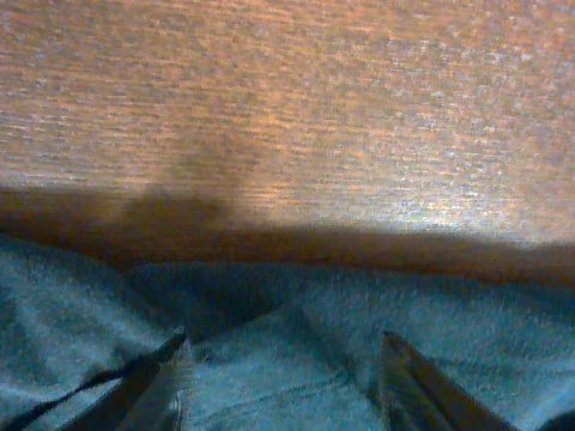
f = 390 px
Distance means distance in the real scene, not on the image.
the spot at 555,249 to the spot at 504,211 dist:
2.9 centimeters
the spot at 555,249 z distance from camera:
14.8 centimeters
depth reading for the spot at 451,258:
14.4 centimeters
